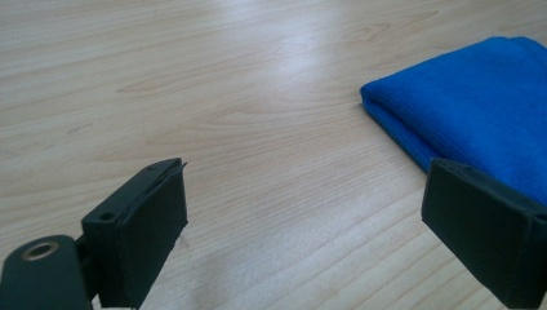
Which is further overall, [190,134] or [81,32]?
[81,32]

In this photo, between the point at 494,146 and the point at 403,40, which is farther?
the point at 403,40

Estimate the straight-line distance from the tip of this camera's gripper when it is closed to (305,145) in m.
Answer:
0.07

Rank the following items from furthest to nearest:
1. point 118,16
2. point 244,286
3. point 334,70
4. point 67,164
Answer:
point 118,16 > point 334,70 > point 67,164 > point 244,286

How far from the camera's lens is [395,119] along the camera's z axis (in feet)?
0.60

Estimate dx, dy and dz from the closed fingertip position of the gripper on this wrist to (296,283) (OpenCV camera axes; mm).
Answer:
(1, 53, 18)

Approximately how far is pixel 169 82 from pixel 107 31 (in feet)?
0.29

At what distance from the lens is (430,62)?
7.99 inches

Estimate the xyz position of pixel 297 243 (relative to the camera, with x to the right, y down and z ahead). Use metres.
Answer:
(0.012, 0.045, 0.143)

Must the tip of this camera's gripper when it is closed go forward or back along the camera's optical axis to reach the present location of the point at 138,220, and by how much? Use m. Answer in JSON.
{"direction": "back", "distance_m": 0.046}

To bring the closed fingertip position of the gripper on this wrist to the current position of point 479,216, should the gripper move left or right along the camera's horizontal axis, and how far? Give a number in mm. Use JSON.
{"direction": "right", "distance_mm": 45}

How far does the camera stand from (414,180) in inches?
6.72

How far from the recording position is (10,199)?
0.15 m

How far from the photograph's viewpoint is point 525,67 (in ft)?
0.68

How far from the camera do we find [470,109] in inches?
7.04

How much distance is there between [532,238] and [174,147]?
0.538 feet

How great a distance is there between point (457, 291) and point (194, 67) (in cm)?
21.9

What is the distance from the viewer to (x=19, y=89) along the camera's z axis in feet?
0.63

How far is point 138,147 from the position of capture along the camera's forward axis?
0.17m

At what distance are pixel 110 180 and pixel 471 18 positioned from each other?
372mm

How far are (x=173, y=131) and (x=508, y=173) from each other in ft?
0.65

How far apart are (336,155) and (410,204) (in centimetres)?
5.1

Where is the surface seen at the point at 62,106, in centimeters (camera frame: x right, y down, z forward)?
(-14.2, -3.3, 18.6)

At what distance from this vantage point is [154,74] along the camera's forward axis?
0.21 m

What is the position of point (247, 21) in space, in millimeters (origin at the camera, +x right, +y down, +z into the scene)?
(-26, -126, 264)

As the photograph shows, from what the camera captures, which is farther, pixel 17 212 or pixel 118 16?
pixel 118 16

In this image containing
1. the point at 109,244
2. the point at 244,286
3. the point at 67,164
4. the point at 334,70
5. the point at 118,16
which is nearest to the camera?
the point at 109,244
